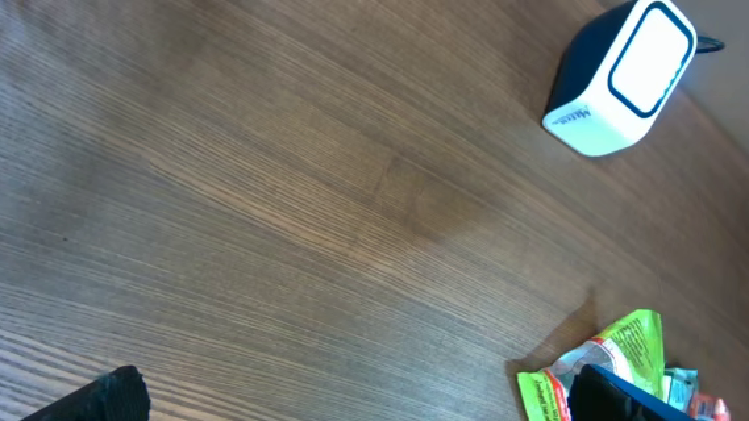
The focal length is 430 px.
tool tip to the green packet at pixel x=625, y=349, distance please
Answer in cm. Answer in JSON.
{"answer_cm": 42.6}
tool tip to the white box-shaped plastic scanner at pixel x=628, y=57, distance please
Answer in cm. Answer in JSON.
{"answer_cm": 41.0}
